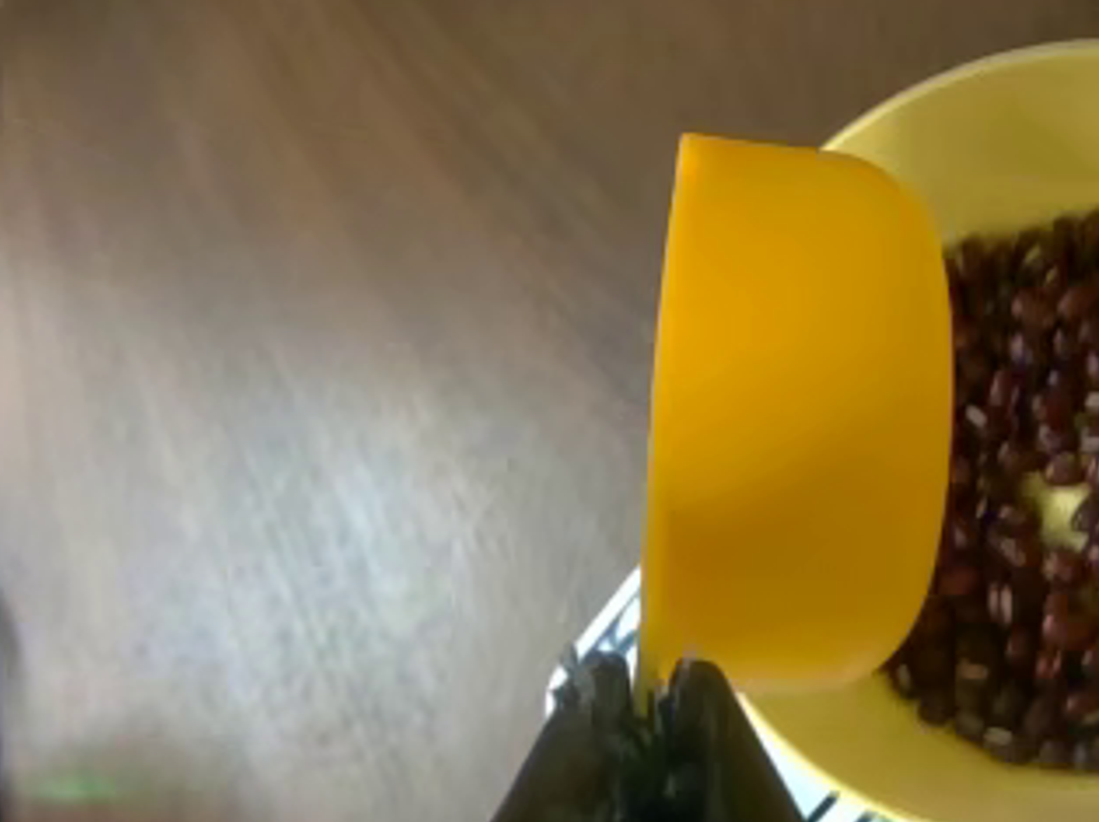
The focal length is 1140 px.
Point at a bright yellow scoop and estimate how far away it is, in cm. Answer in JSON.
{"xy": [796, 480], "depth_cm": 10.8}
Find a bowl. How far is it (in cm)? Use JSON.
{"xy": [1062, 127], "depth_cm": 19.3}
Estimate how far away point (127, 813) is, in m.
0.384
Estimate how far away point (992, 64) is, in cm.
18.6
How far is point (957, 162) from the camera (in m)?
0.203
